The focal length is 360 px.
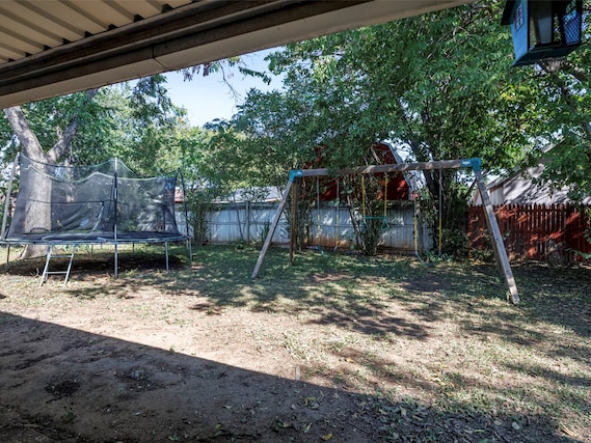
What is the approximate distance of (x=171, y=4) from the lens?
1.74m

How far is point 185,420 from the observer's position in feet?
6.86

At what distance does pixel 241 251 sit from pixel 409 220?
4.88 metres

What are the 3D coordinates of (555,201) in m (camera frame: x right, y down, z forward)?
(7.60, -0.57, 10.47)

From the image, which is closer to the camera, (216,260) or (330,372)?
(330,372)

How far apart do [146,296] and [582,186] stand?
248 inches

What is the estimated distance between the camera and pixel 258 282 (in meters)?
6.04

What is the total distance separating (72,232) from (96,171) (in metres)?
1.84

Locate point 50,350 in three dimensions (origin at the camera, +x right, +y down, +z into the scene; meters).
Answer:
(-2.19, 1.15, 3.21)

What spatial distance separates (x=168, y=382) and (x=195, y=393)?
30 cm

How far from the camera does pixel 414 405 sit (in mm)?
2262

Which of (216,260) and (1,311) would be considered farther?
(216,260)

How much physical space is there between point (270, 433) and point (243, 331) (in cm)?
169

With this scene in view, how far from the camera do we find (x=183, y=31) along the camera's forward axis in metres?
1.87

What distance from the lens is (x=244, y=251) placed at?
415 inches

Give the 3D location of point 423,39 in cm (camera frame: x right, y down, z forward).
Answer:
(192, -272, 537)

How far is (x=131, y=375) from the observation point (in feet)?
8.86

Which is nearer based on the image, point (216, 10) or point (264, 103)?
point (216, 10)

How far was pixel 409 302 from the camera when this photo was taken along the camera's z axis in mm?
4857

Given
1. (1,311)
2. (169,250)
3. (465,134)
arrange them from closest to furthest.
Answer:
(1,311), (465,134), (169,250)

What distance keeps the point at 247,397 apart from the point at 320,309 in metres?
2.21

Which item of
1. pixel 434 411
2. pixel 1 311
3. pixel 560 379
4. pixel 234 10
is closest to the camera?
pixel 234 10

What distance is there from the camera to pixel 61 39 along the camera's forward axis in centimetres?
206
